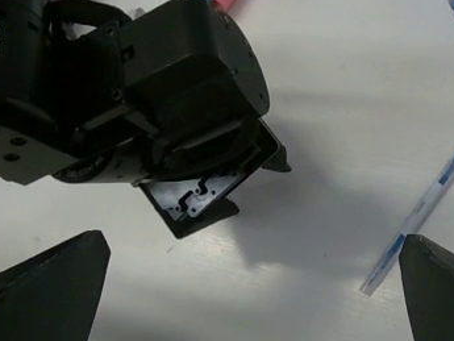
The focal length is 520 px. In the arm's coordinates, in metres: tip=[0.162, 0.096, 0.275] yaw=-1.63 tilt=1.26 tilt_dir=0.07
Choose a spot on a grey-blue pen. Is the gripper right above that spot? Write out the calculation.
Grey-blue pen: pixel (427, 203)
Where the gripper would land: (403, 323)
Gap right in the picture ≈ 0.026 m
Gap up in the picture ≈ 0.087 m
Picture right, in the arm's axes = (cos(yaw), sin(yaw)) = (cos(-1.63), sin(-1.63)) = (-0.059, -0.998)
Picture up, in the arm's axes = (-sin(yaw), cos(yaw)) = (0.998, -0.059)
Move = gap right · picture right + gap up · picture up = 0.026 · (-0.059, -0.998) + 0.087 · (0.998, -0.059) = (0.085, -0.031) m
New position = tip + move = (0.162, 0.096) + (0.085, -0.031) = (0.247, 0.065) m
Length of the move = √(0.085² + (-0.031)²) = 0.090 m
Lined up (within 0.02 m)? 0.090 ≥ 0.02, so no
